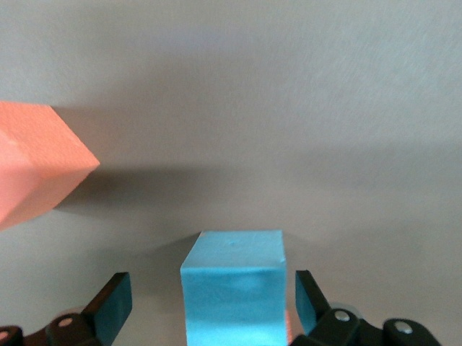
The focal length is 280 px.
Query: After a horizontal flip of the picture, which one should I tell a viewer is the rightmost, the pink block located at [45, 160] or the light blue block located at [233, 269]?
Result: The pink block.
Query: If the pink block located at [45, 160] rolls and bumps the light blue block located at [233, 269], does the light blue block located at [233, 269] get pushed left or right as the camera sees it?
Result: Right.
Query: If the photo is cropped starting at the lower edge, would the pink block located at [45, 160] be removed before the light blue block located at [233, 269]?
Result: No.
